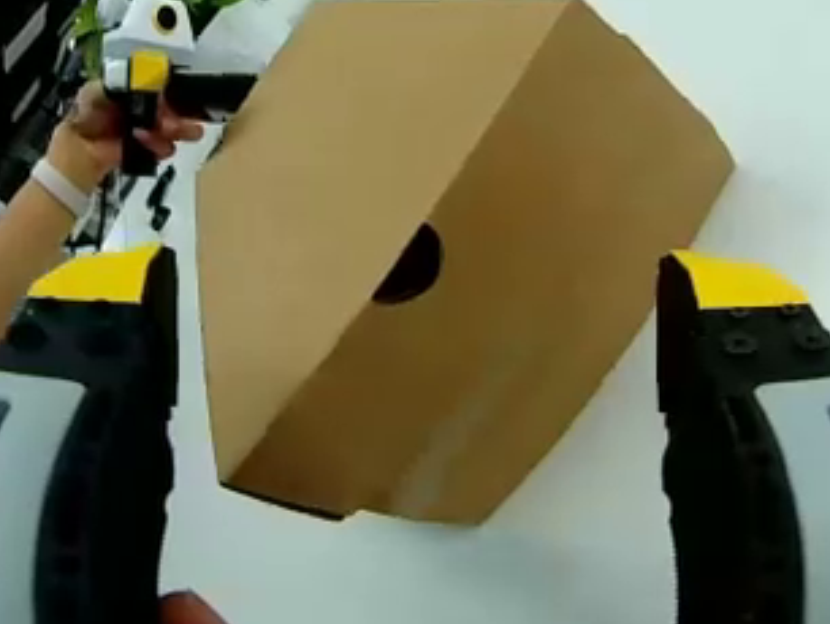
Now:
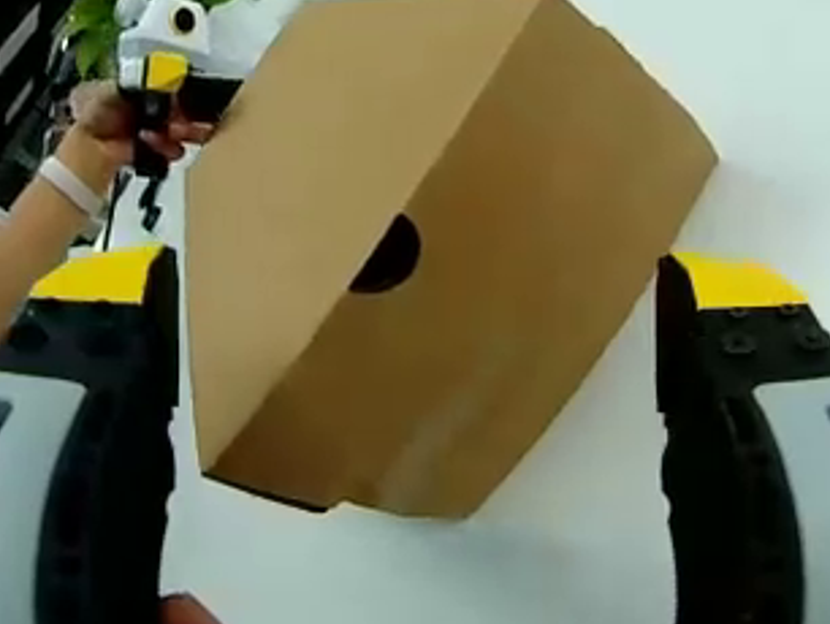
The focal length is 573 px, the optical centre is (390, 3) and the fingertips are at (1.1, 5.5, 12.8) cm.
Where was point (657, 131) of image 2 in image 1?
[675, 138]
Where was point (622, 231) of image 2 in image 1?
[639, 238]
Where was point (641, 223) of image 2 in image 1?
[658, 230]
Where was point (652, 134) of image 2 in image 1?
[670, 141]
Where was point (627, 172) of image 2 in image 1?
[645, 179]
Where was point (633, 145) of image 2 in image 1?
[651, 152]
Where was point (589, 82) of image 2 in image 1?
[611, 90]
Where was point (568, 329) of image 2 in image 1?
[583, 335]
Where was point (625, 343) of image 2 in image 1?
[636, 348]
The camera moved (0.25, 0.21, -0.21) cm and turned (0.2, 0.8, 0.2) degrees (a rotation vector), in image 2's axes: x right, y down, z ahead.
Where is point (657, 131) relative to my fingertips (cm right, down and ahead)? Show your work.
In image 1: (675, 138)
Lens distortion: too large to triangulate
Depth by eye ≈ 16.8 cm
Right of the camera ≈ 8.7 cm
Down from the camera ≈ 4.1 cm
Offset = (right, down, depth) − fingertips = (8.7, 4.1, 16.8) − (1.1, 5.5, 12.8) = (7.6, -1.4, 4.0) cm
Would the fingertips close on that exact spot? no
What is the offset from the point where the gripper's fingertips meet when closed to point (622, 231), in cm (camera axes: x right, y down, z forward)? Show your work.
In image 1: (639, 238)
Lens distortion: too large to triangulate
Depth by eye ≈ 16.1 cm
Right of the camera ≈ 7.4 cm
Down from the camera ≈ 7.3 cm
Offset = (right, down, depth) − fingertips = (7.4, 7.3, 16.1) − (1.1, 5.5, 12.8) = (6.3, 1.8, 3.3) cm
Would the fingertips close on that exact spot? no
